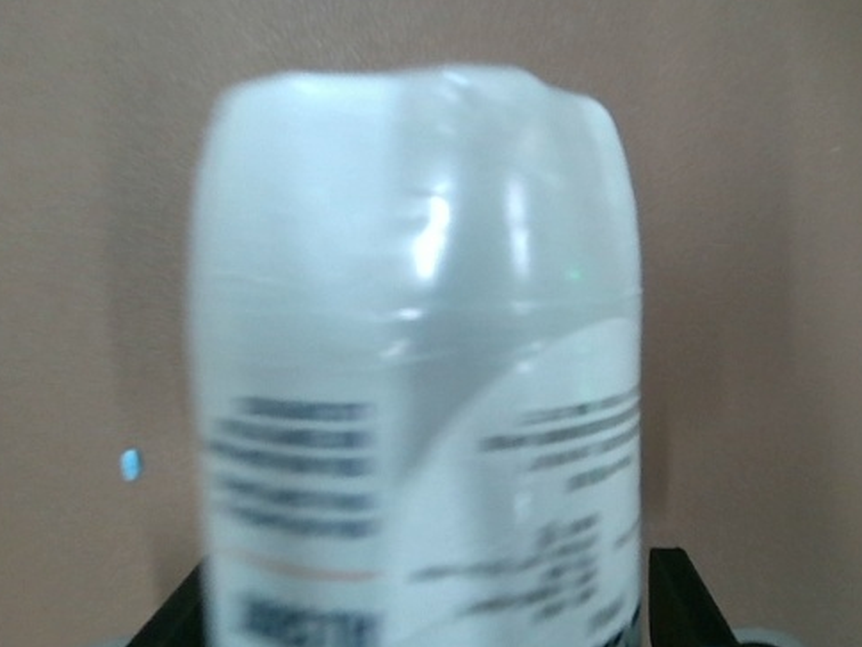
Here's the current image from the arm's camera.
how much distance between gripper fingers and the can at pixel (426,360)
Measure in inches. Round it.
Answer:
3 in
